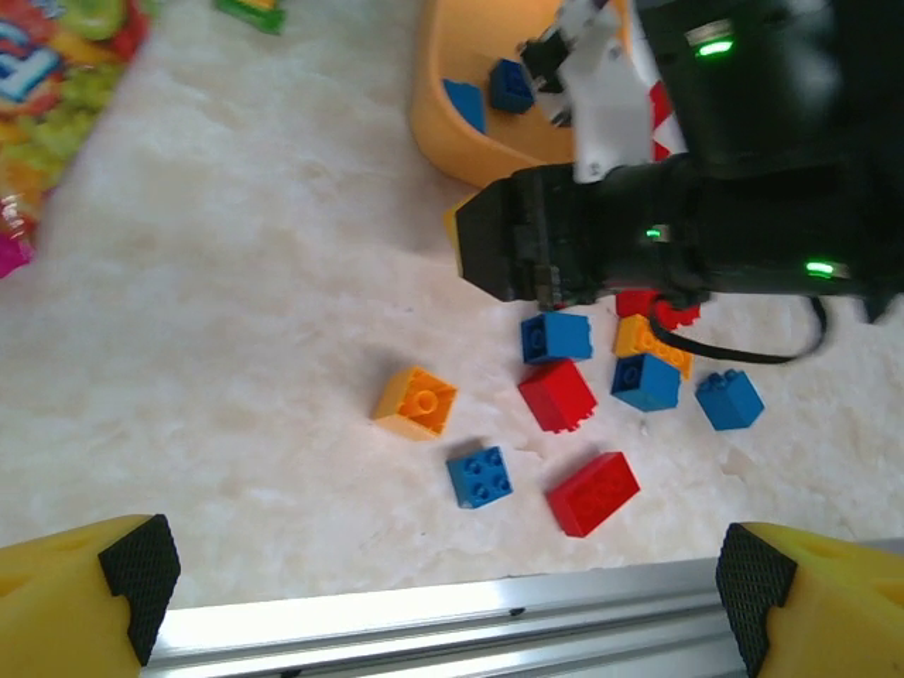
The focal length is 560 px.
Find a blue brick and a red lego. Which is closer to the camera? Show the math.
Blue brick: at (478, 473), depth ~ 34.4 cm
Red lego: at (598, 490), depth ~ 38.4 cm
Comparison: 34.4 < 38.4
Answer: blue brick
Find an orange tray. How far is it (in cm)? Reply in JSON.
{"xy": [466, 36], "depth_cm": 44.4}
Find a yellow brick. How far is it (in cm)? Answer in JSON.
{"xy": [636, 339], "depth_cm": 43.1}
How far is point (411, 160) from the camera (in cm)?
40.0
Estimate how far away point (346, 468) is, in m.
0.332
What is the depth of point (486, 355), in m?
0.393
